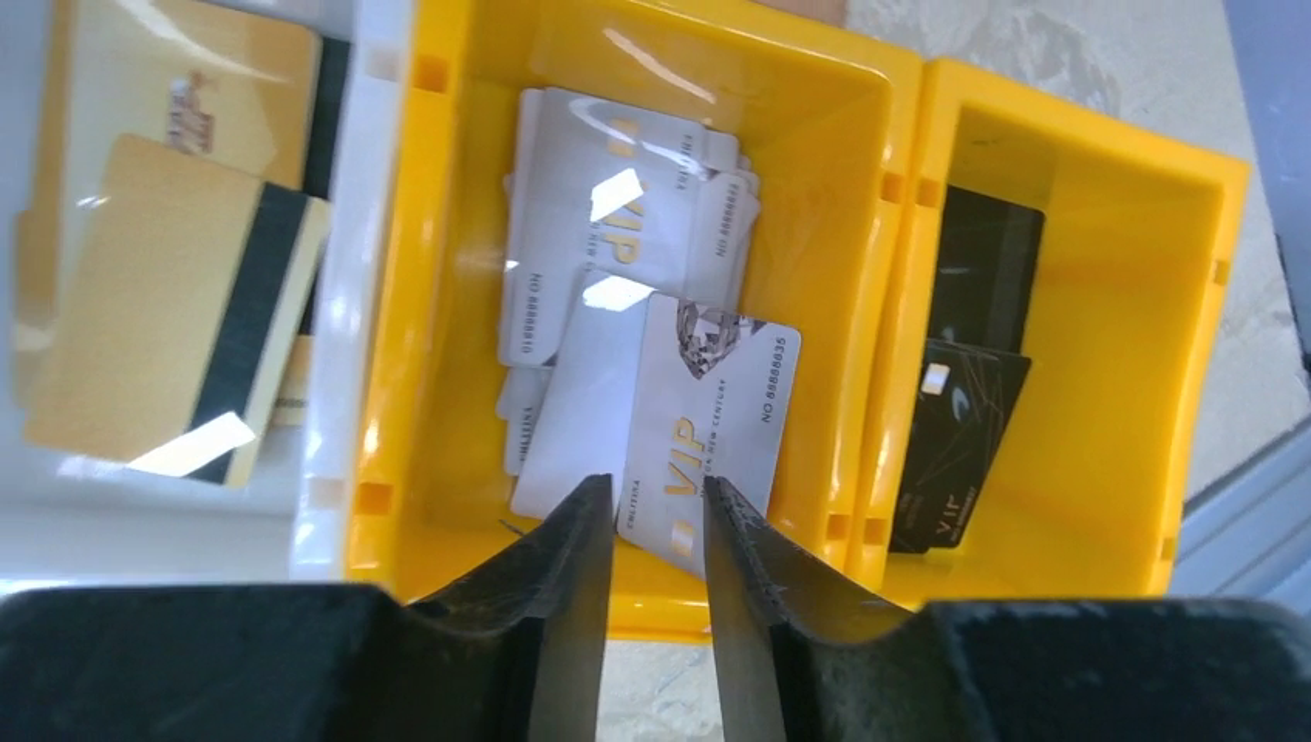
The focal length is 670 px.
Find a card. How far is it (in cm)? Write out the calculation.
Position in the image: (716, 370)
Endpoints: (675, 563), (727, 312)
Apparent size = sqrt((727 - 675)^2 + (563 - 312)^2) = 256 px
Physical size: about 8.2 cm
Depth = focal length * physical size / apparent size = 670 * 8.2 / 256 = 21.5 cm
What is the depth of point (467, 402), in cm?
21.1
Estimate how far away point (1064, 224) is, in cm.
24.9
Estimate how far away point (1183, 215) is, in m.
0.207
